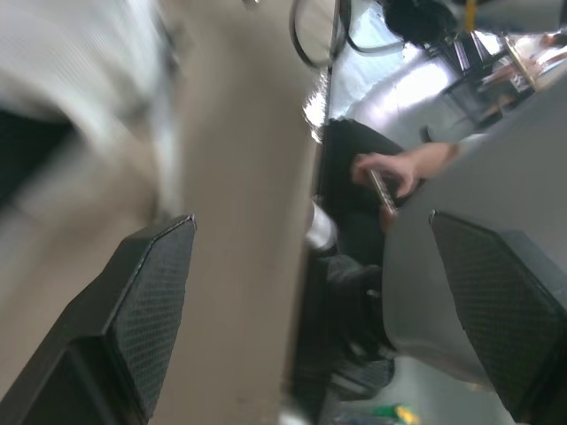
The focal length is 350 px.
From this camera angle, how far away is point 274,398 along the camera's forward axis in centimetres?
18.0

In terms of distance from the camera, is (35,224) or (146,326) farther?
(35,224)

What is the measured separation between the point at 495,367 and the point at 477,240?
28mm

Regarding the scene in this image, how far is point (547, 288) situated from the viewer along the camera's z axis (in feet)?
0.203

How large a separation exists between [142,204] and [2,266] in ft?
0.213

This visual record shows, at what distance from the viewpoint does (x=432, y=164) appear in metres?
0.852

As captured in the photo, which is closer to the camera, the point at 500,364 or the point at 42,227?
the point at 500,364

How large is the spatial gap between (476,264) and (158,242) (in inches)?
2.86

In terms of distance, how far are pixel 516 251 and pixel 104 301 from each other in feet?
0.260

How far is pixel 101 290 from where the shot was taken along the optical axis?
6.3 cm

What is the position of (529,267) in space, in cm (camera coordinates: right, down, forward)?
(4.6, 1.1, 6.6)

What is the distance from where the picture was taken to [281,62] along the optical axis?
335 mm

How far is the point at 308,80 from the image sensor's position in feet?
1.155

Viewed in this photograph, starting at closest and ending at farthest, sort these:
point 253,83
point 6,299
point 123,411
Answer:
1. point 123,411
2. point 6,299
3. point 253,83

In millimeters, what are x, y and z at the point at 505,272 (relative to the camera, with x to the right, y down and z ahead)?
(44, 13, 71)

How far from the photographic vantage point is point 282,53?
1.122ft

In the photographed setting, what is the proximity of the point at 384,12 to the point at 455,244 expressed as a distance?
0.308m

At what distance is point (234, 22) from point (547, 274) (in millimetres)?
322

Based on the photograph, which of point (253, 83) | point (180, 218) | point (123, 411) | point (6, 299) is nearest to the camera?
point (123, 411)

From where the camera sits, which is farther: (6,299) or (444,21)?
(444,21)

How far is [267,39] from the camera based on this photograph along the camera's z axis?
0.337 metres

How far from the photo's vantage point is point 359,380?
1.152 ft

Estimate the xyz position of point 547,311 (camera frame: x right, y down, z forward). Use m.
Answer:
(0.045, 0.018, 0.060)
